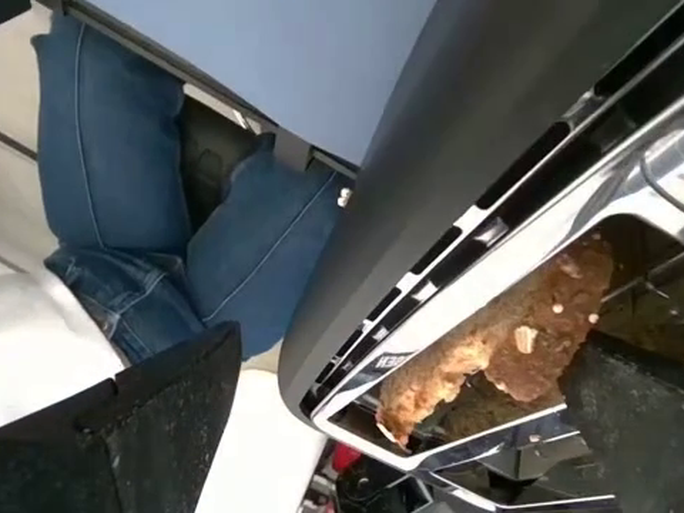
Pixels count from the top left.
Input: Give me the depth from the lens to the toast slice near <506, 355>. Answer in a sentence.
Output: The toast slice near <506, 355> lies at roughly 9.7 cm from the camera.
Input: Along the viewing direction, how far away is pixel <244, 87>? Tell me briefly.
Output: The depth of pixel <244, 87> is 30.0 cm.
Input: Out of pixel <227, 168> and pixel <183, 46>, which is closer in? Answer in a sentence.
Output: Comparing pixel <227, 168> with pixel <183, 46>, the nearer to the camera is pixel <183, 46>.
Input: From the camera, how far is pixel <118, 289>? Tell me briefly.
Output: The camera sees pixel <118, 289> at a depth of 67.6 cm.
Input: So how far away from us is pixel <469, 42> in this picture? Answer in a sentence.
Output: From the viewpoint of this photo, pixel <469, 42> is 7.2 cm away.
